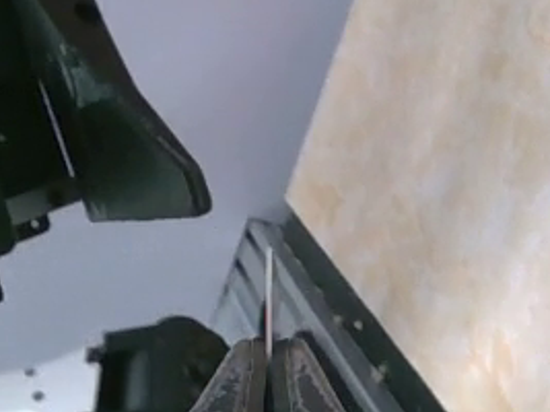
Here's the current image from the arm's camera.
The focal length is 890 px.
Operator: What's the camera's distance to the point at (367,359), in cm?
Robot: 56.0 cm
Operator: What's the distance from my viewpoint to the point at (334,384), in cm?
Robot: 58.0 cm
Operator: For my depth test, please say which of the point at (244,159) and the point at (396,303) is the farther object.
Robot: the point at (244,159)
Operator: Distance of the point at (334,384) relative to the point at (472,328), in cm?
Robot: 15.1 cm
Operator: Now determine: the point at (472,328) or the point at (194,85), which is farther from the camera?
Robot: the point at (194,85)
